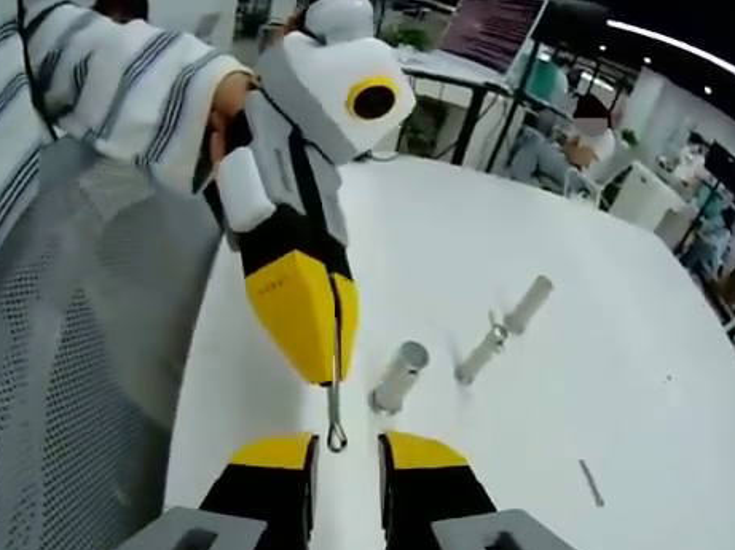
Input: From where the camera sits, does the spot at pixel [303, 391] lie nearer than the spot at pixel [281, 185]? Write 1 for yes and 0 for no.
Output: 0
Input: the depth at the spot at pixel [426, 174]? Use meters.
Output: about 0.549 meters
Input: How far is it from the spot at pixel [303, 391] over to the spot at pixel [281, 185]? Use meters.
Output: about 0.155 meters
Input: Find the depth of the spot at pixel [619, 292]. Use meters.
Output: about 0.446 meters
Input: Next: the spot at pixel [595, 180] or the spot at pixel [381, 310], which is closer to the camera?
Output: the spot at pixel [381, 310]
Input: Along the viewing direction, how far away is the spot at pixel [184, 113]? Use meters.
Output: about 0.174 meters
